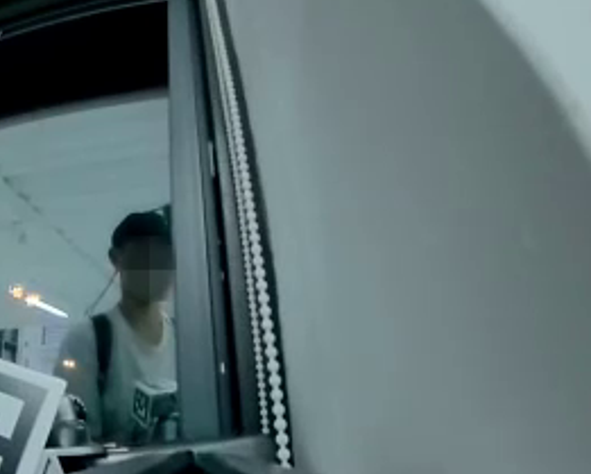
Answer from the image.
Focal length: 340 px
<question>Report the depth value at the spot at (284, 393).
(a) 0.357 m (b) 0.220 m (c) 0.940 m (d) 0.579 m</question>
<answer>(b)</answer>
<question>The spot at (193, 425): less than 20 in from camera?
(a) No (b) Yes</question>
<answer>(b)</answer>
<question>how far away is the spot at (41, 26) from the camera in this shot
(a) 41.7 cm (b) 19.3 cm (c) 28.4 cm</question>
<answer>(a)</answer>
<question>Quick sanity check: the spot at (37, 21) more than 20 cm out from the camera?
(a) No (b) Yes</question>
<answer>(b)</answer>
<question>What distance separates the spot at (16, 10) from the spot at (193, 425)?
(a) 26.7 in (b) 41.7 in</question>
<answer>(a)</answer>
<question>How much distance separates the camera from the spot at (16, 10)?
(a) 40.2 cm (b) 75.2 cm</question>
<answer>(a)</answer>
